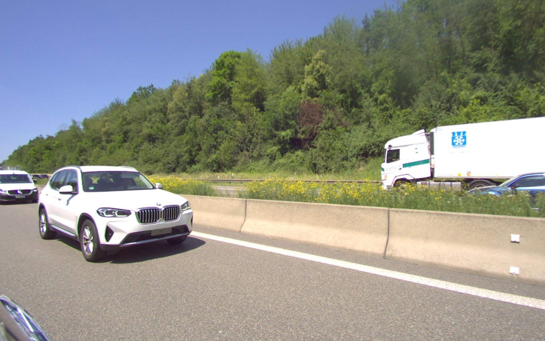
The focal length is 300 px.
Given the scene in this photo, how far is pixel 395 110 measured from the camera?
41.0m

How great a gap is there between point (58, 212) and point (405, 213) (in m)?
6.74

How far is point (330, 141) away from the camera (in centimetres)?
3755

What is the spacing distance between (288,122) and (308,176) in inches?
462

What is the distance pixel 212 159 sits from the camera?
162 ft

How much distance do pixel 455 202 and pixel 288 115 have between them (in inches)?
1457

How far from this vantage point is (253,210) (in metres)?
7.31

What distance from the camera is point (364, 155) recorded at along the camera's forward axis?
3819cm

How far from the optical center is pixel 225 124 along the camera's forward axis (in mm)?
50645

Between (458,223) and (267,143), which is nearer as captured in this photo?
(458,223)

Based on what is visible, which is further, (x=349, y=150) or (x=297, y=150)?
(x=297, y=150)

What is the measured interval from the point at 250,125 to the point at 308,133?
1200 centimetres

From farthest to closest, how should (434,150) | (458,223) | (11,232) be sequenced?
(434,150), (11,232), (458,223)

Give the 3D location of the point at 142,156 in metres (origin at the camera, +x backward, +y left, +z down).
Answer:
(-67.67, 29.55, -3.14)

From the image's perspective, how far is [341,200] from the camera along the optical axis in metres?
6.33

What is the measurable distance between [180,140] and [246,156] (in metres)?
19.7

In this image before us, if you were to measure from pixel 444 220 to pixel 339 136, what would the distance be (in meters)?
33.0

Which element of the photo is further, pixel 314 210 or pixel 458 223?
pixel 314 210

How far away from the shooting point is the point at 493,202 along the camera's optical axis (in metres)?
4.99

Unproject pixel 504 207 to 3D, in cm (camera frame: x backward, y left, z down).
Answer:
(-483, -363, 57)

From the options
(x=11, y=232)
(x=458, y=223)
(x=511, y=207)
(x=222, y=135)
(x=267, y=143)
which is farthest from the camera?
(x=222, y=135)

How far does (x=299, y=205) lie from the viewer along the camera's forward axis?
21.2 feet

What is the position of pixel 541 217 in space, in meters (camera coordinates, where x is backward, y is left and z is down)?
(-4.22, -3.67, 0.62)
